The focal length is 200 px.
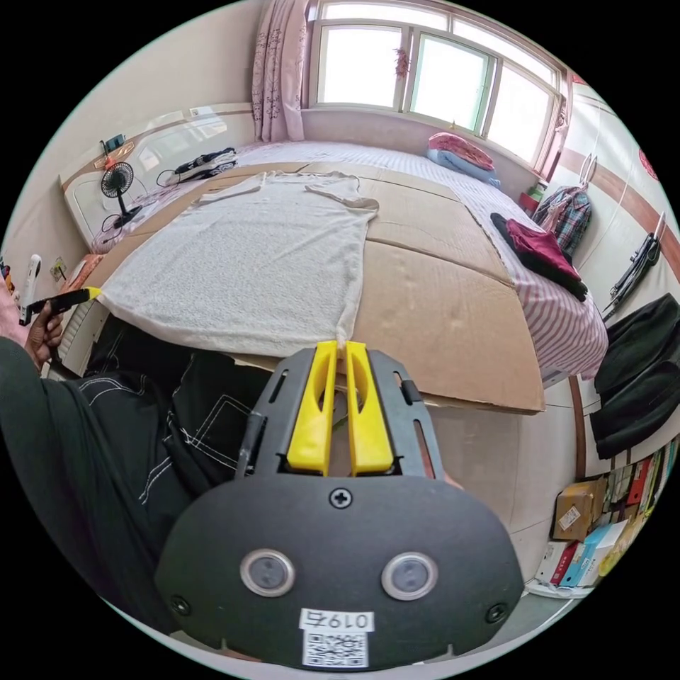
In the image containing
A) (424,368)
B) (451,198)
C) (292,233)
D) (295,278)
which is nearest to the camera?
(424,368)

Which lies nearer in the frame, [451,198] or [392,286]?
[392,286]

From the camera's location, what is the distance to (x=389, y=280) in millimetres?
387

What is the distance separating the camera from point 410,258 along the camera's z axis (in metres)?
0.436

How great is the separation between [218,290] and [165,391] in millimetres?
248

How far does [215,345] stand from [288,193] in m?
0.667

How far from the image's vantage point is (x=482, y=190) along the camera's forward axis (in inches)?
48.23

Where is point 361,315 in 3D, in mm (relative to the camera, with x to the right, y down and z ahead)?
(34, -53, 336)

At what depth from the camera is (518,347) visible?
338mm

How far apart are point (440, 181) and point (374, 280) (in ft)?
5.042

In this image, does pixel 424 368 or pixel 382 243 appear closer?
pixel 424 368

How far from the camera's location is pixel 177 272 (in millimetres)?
374

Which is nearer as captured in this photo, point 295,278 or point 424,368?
point 424,368

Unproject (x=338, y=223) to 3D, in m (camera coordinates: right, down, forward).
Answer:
(-0.009, -0.334, 0.484)

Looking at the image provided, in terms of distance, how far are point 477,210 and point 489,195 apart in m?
0.911

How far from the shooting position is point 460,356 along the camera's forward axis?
0.313 m

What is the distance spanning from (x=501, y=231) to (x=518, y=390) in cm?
87.4

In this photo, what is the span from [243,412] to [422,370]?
0.304 meters

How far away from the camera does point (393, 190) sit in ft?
2.402

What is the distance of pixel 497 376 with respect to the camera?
0.302 metres

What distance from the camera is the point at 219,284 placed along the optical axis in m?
0.353

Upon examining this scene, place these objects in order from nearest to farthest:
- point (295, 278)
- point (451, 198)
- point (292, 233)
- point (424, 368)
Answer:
point (424, 368) → point (295, 278) → point (292, 233) → point (451, 198)

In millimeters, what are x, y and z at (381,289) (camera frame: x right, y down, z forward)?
(77, -110, 371)
